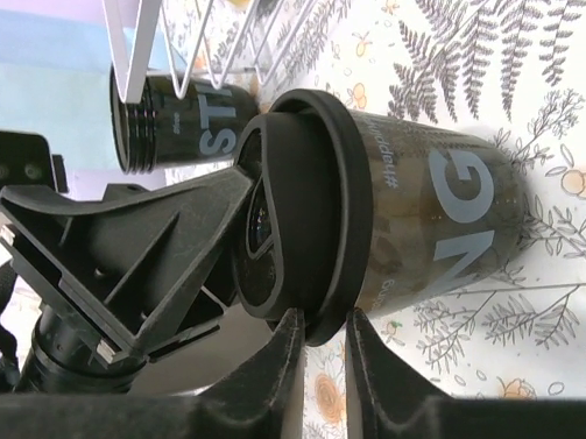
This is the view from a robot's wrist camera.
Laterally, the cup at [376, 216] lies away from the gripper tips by 0.015 m to the right.
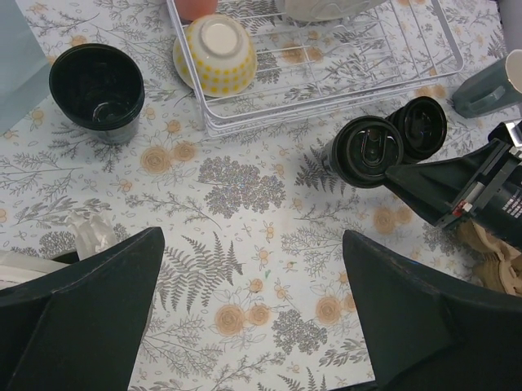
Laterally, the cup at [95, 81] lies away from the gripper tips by 0.188 m to the left.
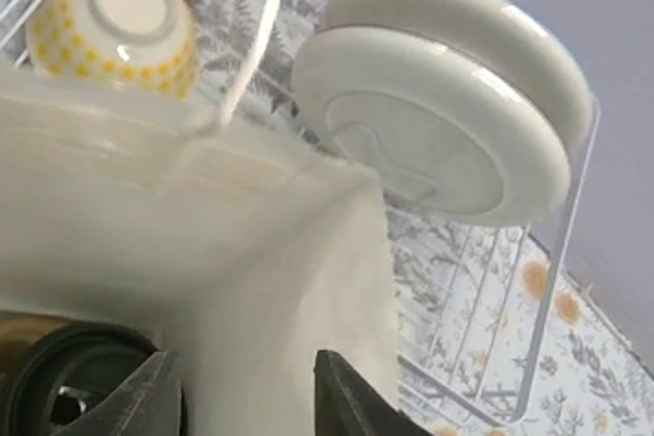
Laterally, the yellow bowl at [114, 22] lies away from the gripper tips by 0.085 m to the left.
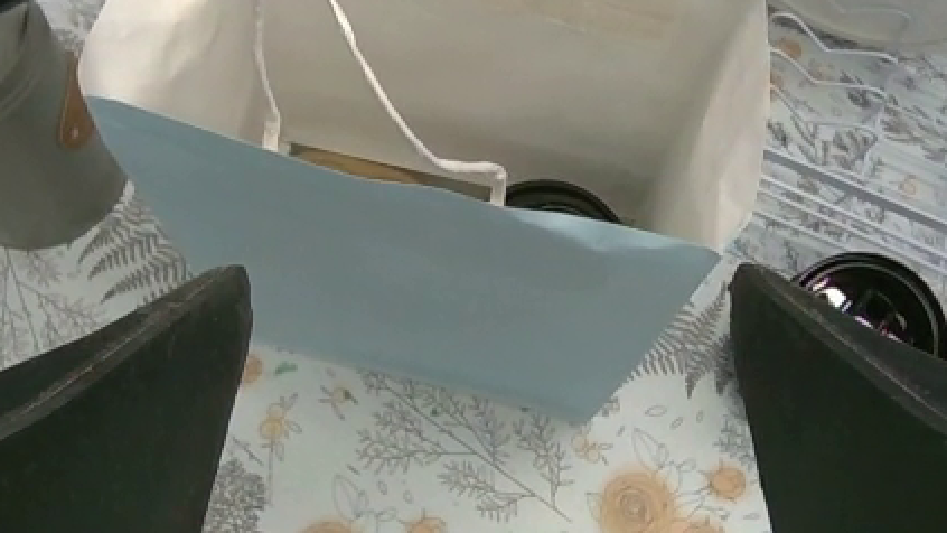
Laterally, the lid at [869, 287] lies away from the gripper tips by 0.204 m to the right.
